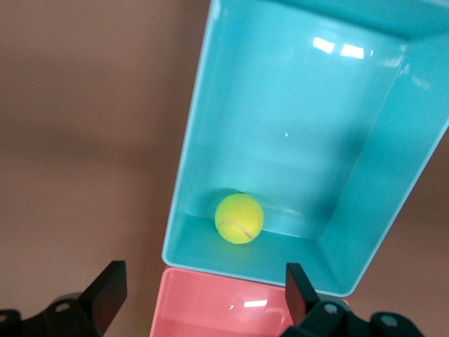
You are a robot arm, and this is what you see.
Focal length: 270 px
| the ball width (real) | 64mm |
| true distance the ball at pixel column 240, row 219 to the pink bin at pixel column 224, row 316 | 247mm |
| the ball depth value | 344mm |
